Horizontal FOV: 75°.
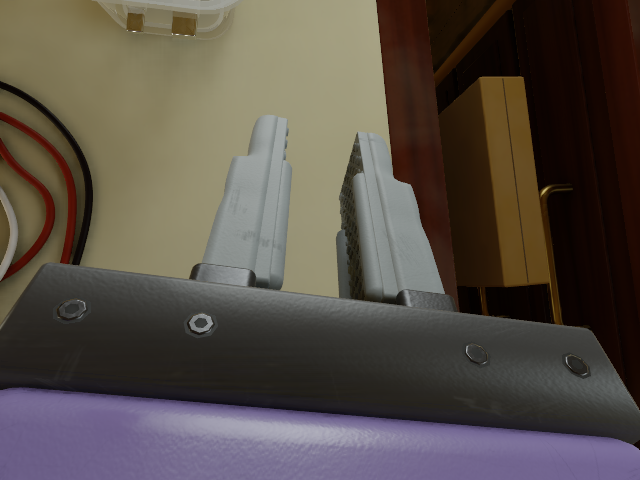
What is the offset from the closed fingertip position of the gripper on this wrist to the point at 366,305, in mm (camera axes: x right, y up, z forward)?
(9, -40, -81)

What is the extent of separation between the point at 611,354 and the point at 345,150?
267 mm

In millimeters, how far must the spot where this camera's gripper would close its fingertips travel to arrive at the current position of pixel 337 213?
93

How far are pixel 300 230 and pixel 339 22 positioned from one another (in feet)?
0.43

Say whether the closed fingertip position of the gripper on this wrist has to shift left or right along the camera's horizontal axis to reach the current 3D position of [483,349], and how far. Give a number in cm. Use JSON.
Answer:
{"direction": "right", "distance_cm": 2.8}

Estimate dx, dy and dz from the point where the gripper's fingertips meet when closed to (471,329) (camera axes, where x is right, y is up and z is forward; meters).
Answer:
(0.027, -0.044, -0.080)

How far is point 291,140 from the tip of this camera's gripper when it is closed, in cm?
9.7

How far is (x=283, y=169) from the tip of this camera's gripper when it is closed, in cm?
3.7

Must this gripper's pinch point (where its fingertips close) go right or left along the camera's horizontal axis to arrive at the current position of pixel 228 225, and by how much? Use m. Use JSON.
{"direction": "left", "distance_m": 0.019}

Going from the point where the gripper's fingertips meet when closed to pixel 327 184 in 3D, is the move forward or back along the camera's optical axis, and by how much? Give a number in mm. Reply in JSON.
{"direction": "forward", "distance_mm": 92}

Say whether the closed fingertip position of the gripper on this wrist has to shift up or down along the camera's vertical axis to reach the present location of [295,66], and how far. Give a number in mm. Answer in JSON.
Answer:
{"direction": "up", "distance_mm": 73}

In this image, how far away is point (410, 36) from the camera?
0.26 meters

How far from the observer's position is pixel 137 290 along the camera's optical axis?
0.06 metres

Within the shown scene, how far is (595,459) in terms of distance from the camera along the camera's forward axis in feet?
0.19

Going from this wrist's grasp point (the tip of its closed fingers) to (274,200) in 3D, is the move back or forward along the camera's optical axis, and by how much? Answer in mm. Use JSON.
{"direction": "back", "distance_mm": 47}

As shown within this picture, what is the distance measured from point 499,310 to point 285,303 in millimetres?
462

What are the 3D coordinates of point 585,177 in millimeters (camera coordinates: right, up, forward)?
(215, 51, 339)

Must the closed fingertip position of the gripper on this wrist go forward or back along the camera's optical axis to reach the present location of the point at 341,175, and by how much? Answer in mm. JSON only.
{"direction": "forward", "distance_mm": 94}

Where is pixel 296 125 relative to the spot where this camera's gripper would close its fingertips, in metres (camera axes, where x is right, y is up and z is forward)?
(-0.012, 0.038, 0.093)

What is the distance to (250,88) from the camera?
241 millimetres
